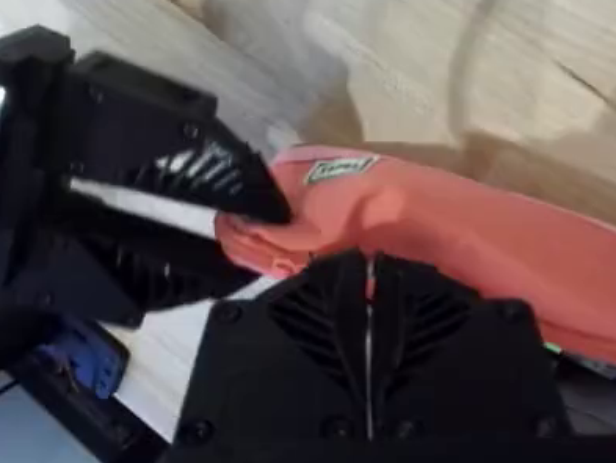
[INFO] range to the surface at (262,179): 25.4 cm
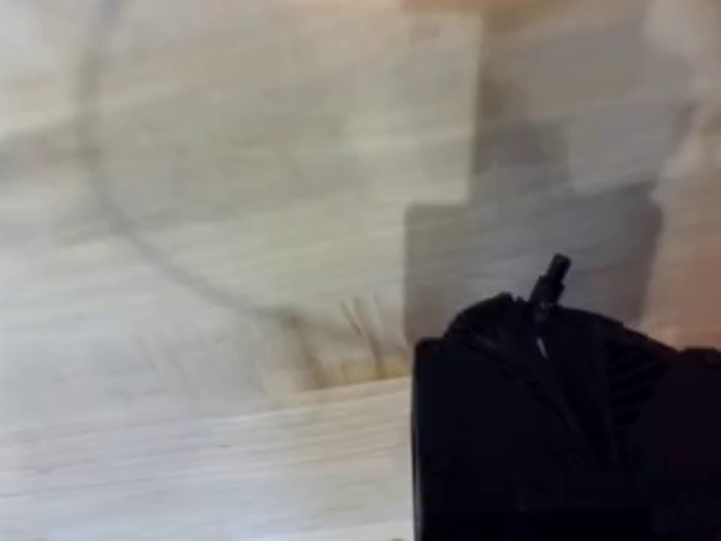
[INFO] range to the surface at (338,328): 25.7 cm
